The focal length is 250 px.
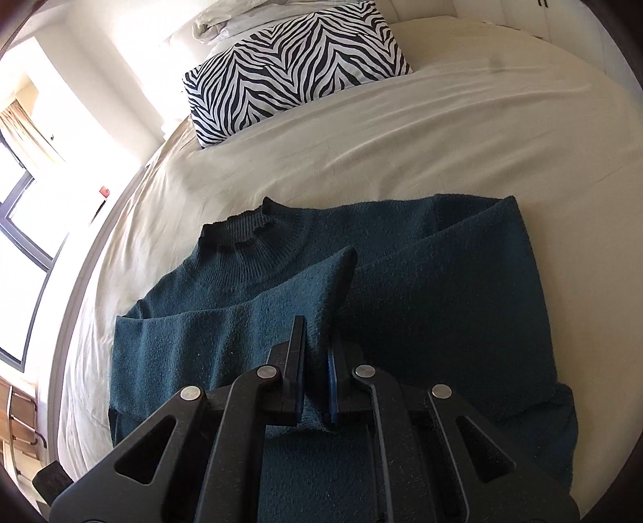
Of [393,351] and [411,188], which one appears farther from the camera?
[411,188]

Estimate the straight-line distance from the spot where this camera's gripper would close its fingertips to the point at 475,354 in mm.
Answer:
109

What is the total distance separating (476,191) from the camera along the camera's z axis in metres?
0.19

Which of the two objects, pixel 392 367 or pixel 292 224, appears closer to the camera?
pixel 392 367

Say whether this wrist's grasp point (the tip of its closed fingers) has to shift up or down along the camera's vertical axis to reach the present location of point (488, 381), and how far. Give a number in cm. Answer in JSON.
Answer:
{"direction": "down", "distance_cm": 4.3}

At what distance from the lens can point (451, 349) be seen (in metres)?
0.14

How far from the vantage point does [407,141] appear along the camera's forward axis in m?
0.25

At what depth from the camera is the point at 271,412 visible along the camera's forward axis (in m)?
0.07

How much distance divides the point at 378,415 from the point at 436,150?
0.859 ft

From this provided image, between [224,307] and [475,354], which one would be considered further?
[224,307]

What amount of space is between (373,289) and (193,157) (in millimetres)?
590

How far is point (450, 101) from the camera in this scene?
267mm

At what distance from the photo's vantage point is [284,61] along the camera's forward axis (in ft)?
1.36

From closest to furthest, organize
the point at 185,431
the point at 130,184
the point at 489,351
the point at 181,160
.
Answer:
the point at 185,431
the point at 489,351
the point at 181,160
the point at 130,184

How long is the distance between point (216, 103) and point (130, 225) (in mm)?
372

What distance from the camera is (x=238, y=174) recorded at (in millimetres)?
369

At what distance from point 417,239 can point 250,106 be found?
0.49m

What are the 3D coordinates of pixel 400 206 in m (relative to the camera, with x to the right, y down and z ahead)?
(0.077, -0.048, 0.213)

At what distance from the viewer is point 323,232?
8.99 inches

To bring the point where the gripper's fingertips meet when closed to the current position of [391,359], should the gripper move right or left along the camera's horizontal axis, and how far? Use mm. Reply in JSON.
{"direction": "right", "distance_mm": 50}

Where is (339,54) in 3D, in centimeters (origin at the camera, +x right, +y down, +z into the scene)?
(4.9, -42.1, 38.1)

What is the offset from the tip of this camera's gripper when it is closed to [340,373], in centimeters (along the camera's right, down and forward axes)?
(0.8, 0.5, -4.4)

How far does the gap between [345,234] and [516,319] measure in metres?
0.16

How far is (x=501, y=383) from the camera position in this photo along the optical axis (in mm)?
114

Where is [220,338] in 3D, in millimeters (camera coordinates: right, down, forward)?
(-93, 76, 221)

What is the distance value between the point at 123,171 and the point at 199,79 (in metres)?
1.71

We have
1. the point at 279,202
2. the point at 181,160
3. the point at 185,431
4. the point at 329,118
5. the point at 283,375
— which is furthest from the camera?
the point at 181,160
